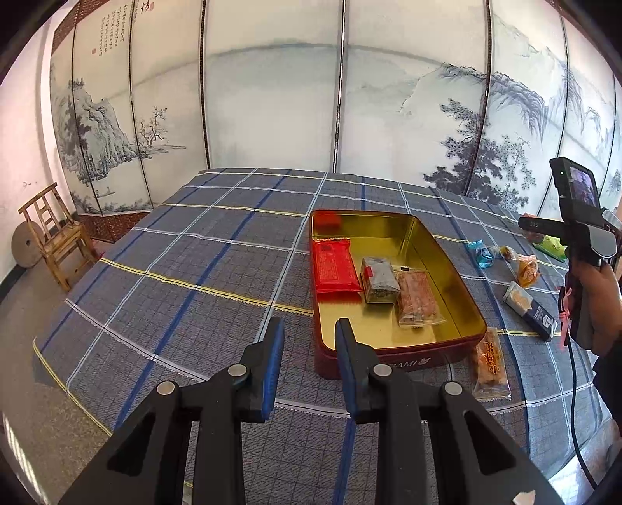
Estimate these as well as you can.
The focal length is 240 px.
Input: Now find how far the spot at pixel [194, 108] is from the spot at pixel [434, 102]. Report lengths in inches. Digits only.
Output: 34.0
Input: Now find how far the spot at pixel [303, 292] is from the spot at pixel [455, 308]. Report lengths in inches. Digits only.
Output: 7.6
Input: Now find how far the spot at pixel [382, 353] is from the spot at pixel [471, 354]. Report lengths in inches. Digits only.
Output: 5.2
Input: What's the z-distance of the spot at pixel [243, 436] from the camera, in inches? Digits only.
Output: 6.2
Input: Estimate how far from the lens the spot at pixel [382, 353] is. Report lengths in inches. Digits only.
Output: 7.1
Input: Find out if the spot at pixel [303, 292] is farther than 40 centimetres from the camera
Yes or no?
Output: no
